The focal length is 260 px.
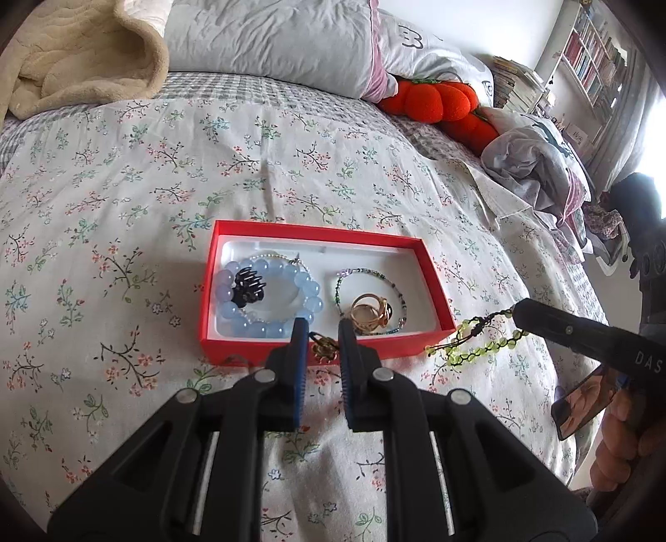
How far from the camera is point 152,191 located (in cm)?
24.7

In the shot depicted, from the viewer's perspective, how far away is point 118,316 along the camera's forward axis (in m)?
0.15

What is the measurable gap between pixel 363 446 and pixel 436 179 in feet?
1.52

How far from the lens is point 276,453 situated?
0.457ft

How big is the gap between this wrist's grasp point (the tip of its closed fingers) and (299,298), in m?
0.05

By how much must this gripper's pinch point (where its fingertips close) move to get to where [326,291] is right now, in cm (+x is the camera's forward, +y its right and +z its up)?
(5.7, 0.4, 1.4)

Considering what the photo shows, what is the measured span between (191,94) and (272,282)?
392 millimetres

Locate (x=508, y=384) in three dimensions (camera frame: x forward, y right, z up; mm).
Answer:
(221, 224, -146)

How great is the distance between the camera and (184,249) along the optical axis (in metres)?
0.21

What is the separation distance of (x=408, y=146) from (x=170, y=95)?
1.526 feet

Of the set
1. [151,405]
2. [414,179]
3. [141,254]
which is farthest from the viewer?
[414,179]

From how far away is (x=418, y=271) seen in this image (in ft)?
0.71

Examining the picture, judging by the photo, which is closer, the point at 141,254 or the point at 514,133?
the point at 141,254

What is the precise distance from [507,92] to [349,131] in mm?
1059

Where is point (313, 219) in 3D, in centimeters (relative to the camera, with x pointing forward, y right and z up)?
(27.3, -0.9, 4.6)

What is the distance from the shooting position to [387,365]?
198 millimetres

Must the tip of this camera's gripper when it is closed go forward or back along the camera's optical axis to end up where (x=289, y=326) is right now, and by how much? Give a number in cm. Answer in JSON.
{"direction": "forward", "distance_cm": 2.9}

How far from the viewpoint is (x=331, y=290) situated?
7.45 inches

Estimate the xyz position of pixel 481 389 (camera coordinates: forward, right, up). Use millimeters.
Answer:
(208, 169, -134)

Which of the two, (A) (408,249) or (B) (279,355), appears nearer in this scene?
(B) (279,355)

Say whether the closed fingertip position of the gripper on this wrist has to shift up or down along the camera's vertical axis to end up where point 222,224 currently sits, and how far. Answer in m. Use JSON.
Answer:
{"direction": "up", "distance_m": 0.063}

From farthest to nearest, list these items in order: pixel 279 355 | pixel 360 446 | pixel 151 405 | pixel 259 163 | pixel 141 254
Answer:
1. pixel 259 163
2. pixel 141 254
3. pixel 360 446
4. pixel 151 405
5. pixel 279 355

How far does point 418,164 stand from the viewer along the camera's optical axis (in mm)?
445

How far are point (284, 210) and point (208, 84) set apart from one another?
382mm

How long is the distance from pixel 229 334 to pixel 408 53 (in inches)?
34.85

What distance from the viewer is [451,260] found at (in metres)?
0.32
